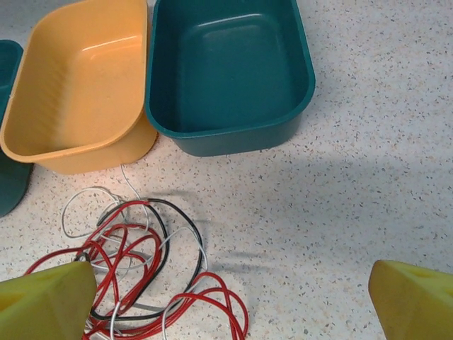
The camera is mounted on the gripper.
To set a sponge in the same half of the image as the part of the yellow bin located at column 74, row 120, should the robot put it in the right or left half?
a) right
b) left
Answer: b) left
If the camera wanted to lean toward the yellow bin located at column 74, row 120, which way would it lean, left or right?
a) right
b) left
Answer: b) left
